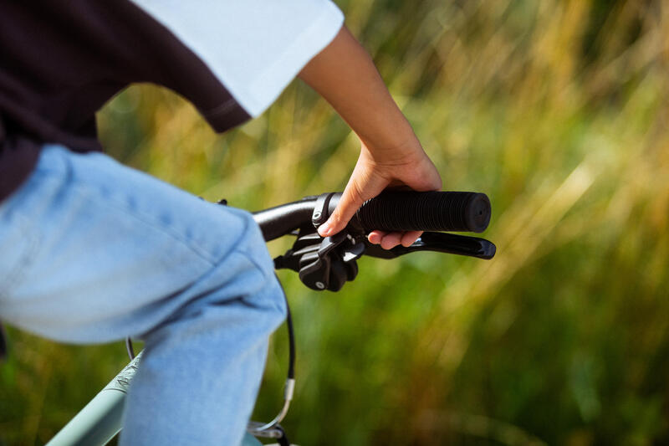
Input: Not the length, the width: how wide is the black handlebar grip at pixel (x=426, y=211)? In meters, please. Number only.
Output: 0.028
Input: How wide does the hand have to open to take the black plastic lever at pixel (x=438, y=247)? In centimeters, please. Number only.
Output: 1.5
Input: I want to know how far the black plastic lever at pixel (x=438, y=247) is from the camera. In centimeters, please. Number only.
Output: 82.2
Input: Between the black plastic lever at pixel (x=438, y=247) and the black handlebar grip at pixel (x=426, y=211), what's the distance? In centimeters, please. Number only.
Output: 5.7
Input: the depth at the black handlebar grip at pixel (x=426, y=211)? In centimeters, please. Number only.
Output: 77.4
